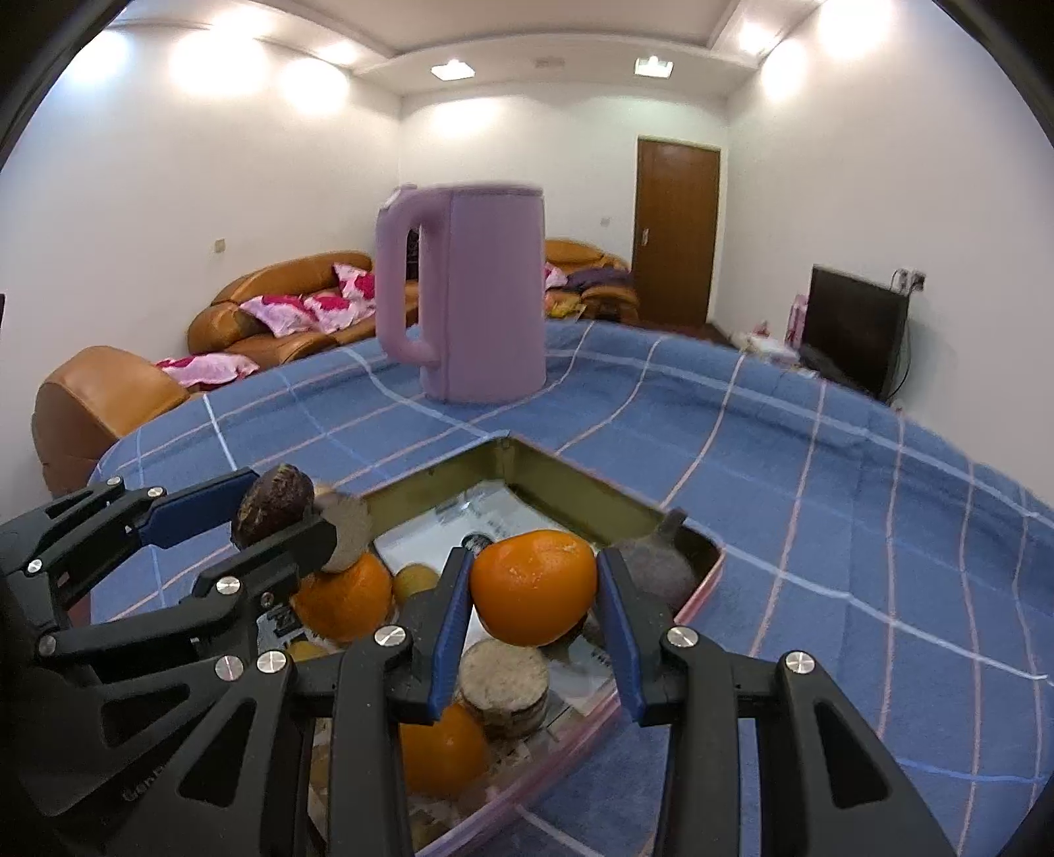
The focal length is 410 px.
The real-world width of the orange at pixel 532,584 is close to 3.5 cm.
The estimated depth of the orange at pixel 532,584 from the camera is 10.2 cm.
